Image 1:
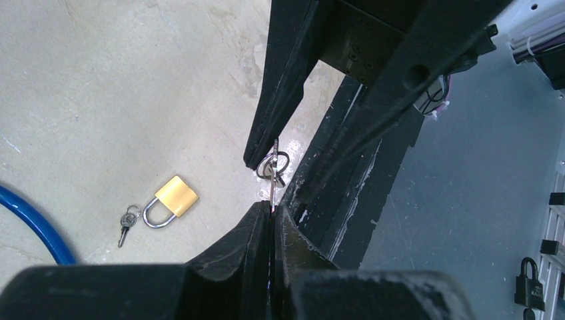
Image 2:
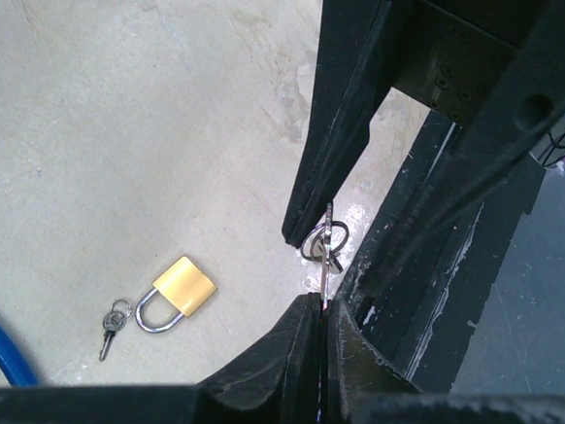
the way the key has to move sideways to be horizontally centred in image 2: right.
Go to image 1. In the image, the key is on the left.
